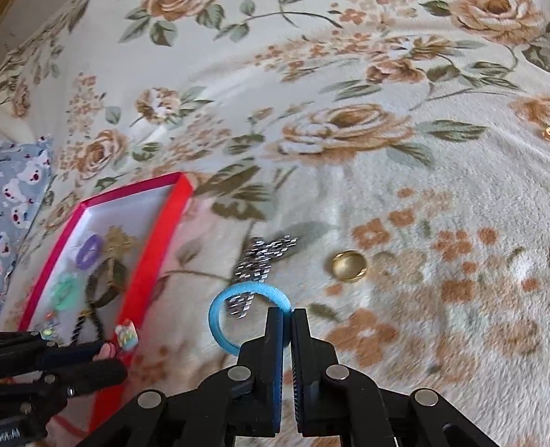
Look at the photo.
Prompt: At what distance from the camera does the point at [240, 0] appear, in meters? Tell me briefly.
Response: Roughly 0.411m.

Prompt: What is the depth value of the point at [389, 237], in meters? Tell me briefly.
Response: Approximately 0.189m.

Prompt: Pick the nearer of the point at [372, 71] and the point at [303, 245]. Tell me briefly.
Response: The point at [303, 245].

Prompt: At what distance from the camera does the point at [170, 311] appear, in meters? Tell me briefly.
Response: Approximately 0.221m.

